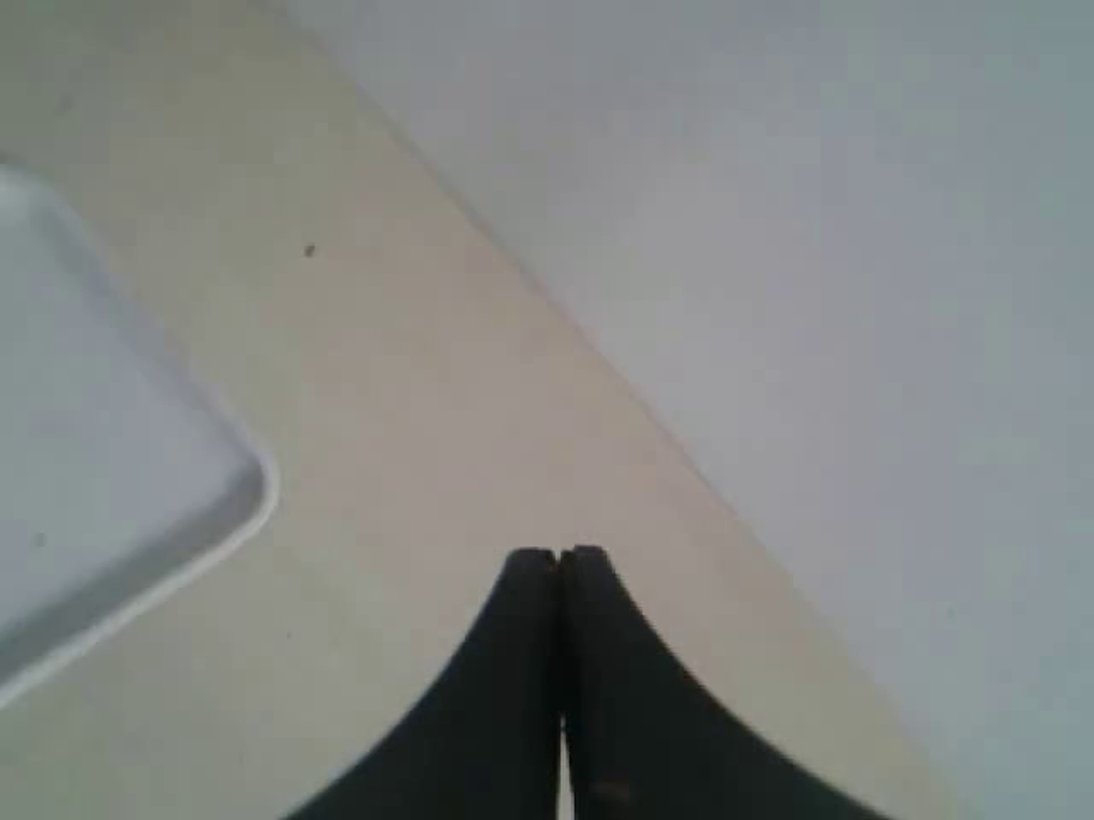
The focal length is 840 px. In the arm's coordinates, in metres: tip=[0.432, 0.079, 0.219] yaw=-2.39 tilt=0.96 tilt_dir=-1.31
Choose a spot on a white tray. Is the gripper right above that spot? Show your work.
White tray: pixel (134, 482)
Spot straight below the gripper: (155, 712)
Error right in the picture ≈ -0.023 m
Error up in the picture ≈ 0.080 m
Picture right, in the arm's axes = (cos(yaw), sin(yaw)) = (cos(-2.39), sin(-2.39)) = (-0.731, -0.683)
Picture up, in the arm's axes = (-sin(yaw), cos(yaw)) = (0.683, -0.731)
Move = error right × picture right + error up × picture up = -0.023 × (-0.731, -0.683) + 0.080 × (0.683, -0.731) = (0.071, -0.043) m
Goal = tip + move = (0.432, 0.079) + (0.071, -0.043) = (0.503, 0.036) m
Distance to move = √(0.071² + (-0.043)²) = 0.083 m
Lined up (within 0.02 m)? 0.083 ≥ 0.02, so no
